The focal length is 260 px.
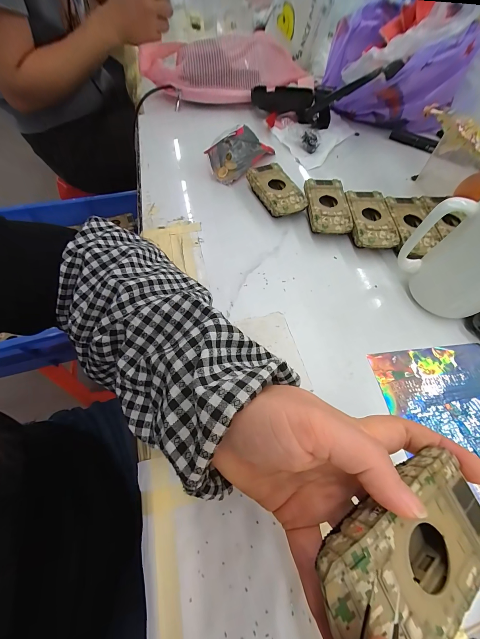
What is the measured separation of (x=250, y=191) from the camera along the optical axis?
0.381 m

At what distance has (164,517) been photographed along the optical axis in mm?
190

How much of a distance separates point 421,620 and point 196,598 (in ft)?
0.454

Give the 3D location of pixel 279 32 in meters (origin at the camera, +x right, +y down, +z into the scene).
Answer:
(0.078, -0.576, 0.516)

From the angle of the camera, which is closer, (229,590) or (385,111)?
(229,590)

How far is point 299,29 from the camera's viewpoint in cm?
52.4

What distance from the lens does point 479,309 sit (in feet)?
0.867

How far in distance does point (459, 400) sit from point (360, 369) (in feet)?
0.292

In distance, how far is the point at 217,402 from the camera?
12.7 cm

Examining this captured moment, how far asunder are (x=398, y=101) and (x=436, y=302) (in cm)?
39.4

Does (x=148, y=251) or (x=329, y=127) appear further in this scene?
(x=329, y=127)

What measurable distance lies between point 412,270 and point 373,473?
24.7 centimetres

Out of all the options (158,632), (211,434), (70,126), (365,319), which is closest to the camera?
(211,434)

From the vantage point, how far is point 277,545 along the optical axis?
7.29 inches

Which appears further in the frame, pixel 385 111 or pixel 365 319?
pixel 385 111

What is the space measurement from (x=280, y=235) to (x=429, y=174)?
27.0 centimetres

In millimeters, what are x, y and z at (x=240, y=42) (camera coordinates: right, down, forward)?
(2, -485, 451)

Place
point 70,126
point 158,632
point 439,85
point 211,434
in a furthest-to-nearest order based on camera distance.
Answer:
point 70,126 > point 439,85 > point 158,632 > point 211,434

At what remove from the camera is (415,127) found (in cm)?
46.6

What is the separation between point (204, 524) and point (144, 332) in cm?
14.8

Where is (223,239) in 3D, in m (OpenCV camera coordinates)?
(-0.021, -0.103, 0.333)

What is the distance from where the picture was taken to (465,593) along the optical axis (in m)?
0.112

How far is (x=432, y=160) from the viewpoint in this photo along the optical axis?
38.2cm
